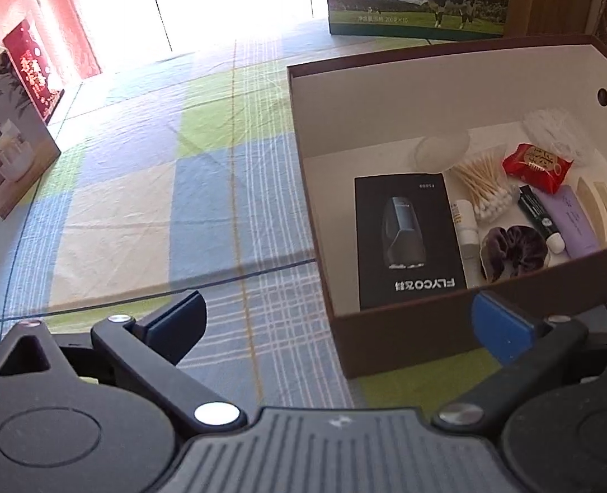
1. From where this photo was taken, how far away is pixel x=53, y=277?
It's about 374 millimeters away.
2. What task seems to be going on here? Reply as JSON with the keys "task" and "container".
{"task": "putting small items into or taking them out of a container", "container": "open brown-sided box"}
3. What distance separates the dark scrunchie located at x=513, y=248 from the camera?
It's about 288 millimeters away.
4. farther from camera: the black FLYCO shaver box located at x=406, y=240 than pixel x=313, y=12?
no
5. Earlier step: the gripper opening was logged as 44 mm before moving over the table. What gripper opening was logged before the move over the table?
The logged gripper opening was 44 mm.
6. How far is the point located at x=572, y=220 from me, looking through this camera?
Approximately 302 millimeters.
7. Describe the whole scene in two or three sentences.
A table is covered with a plaid cloth in blue, green and white, and an open brown-sided box with a pale interior sits on the right. Inside it are a black FLYCO box, cotton swabs, a dark scrunchie, a red wrapped packet and a few other small items. The dark gripper with two blue-padded fingers is at the bottom of the view.
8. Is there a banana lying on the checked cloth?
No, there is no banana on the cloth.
